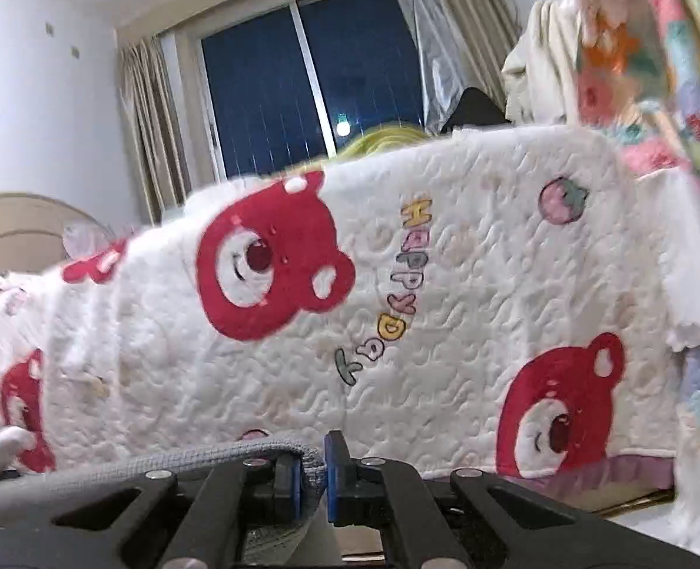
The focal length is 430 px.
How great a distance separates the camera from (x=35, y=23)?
1.746 meters

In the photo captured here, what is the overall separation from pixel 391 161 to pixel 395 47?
2.256m

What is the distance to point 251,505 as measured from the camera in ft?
0.270

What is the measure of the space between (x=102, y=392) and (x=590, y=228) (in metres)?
0.773

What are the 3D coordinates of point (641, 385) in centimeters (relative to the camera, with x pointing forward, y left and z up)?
(50.0, -40.9, -12.3)

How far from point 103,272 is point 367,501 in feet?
2.363

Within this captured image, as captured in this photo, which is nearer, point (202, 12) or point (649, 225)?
point (649, 225)

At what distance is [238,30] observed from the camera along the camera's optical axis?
8.492 ft

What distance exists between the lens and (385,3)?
243.5 cm

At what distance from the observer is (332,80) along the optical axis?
2482mm

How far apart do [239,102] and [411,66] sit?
108.0cm

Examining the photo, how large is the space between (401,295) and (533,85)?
3.415 ft

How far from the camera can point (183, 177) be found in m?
2.480

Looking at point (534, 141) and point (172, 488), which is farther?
point (534, 141)

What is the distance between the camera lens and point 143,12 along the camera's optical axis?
2529 mm

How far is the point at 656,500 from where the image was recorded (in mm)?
479

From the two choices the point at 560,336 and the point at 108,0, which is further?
the point at 108,0

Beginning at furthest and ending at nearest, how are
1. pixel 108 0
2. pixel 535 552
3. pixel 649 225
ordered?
pixel 108 0
pixel 649 225
pixel 535 552

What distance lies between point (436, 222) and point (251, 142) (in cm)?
224.3

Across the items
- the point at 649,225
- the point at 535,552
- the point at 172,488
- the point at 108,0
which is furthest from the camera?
the point at 108,0

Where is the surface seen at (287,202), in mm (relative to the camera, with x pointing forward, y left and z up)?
(609, 86, 116)

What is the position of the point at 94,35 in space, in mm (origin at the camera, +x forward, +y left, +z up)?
(2286, 1671, 1794)

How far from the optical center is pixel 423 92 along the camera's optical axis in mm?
2368
